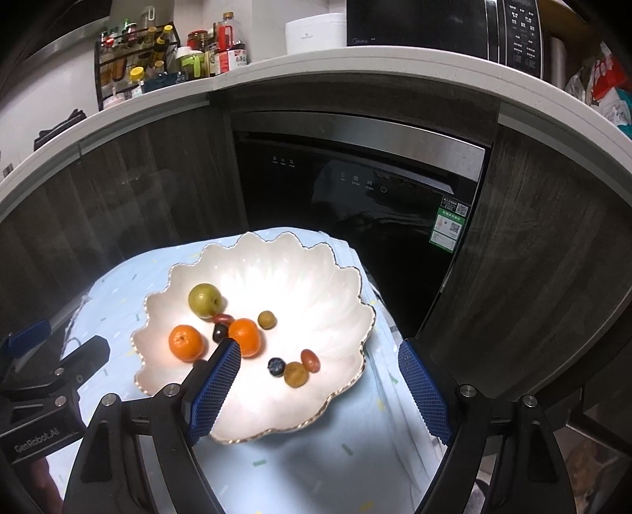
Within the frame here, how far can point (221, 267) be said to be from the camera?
34.7 centimetres

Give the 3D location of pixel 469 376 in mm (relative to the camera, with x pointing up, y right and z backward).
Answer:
(-240, 349, -445)

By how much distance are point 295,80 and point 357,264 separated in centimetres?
36.0

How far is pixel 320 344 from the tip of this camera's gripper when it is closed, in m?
0.16

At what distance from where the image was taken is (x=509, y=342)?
1.090ft

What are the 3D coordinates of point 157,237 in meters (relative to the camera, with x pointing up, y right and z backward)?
(0.097, -0.445, -0.564)

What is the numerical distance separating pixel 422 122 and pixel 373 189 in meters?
0.15

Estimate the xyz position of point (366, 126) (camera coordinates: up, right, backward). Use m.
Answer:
(0.226, 0.075, -0.321)

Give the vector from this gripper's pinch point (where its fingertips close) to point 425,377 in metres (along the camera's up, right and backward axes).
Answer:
(-0.004, 0.041, 0.048)

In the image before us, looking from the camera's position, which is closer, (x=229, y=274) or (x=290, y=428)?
(x=290, y=428)

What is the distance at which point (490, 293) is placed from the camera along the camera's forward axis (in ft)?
1.07

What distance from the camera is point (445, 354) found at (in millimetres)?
471

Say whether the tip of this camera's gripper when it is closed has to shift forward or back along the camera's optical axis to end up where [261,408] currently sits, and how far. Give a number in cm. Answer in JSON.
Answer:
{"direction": "forward", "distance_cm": 9.5}

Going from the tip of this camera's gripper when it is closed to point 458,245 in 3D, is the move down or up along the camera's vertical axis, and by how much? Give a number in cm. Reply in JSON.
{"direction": "up", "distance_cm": 7.9}

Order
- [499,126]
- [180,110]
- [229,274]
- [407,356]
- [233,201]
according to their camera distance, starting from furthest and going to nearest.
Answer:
[233,201] → [180,110] → [229,274] → [499,126] → [407,356]

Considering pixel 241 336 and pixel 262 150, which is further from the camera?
pixel 262 150

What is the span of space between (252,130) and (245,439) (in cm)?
59.4

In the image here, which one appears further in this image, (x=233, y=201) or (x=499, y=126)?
(x=233, y=201)

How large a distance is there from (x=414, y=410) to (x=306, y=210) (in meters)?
0.45

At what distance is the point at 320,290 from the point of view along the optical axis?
1.045 ft

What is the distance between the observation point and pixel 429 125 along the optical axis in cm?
26.2

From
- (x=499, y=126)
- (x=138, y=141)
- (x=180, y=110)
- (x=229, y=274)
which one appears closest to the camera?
(x=499, y=126)

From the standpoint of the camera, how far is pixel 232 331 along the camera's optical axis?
0.850 ft

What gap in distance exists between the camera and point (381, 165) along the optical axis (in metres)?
0.36

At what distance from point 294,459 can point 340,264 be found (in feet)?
0.93

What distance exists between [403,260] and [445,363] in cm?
27.9

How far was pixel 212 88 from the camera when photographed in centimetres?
44.6
